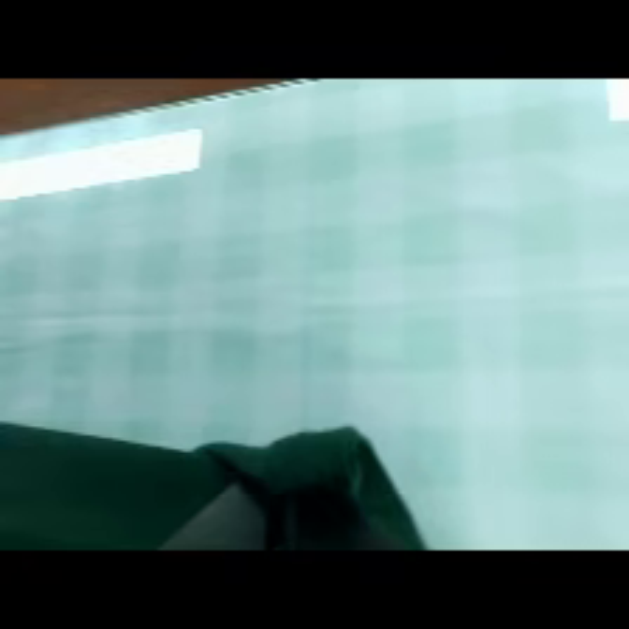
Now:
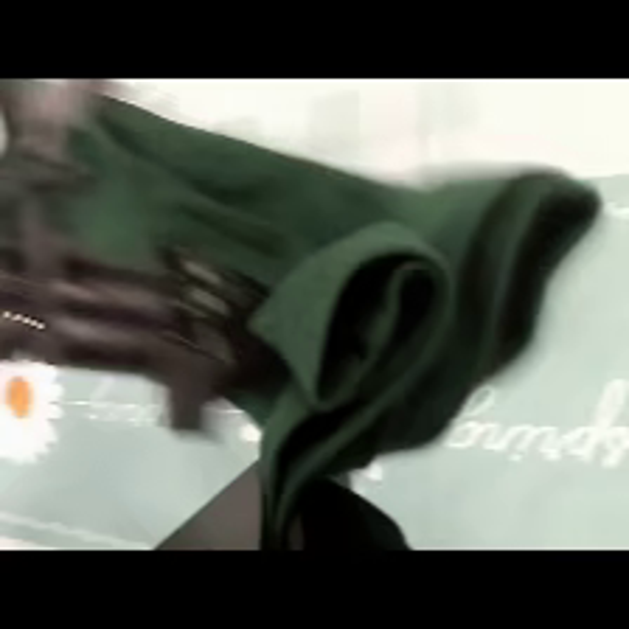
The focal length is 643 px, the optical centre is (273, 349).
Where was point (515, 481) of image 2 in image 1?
out of view
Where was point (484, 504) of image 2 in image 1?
out of view
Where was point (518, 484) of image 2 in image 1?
out of view
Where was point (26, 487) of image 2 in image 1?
out of view
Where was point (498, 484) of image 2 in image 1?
out of view
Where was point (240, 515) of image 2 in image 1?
on the gripper
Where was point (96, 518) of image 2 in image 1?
out of view
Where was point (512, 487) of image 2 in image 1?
out of view
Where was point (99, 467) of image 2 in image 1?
out of view
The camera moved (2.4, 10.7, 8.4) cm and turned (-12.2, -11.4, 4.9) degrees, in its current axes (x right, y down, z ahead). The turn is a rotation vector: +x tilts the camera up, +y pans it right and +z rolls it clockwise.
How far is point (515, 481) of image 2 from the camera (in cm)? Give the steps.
In image 1: out of view, so can't triangulate
Estimated depth ≈ 36.3 cm
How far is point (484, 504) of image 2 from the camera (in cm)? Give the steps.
In image 1: out of view, so can't triangulate
Estimated depth ≈ 37.2 cm
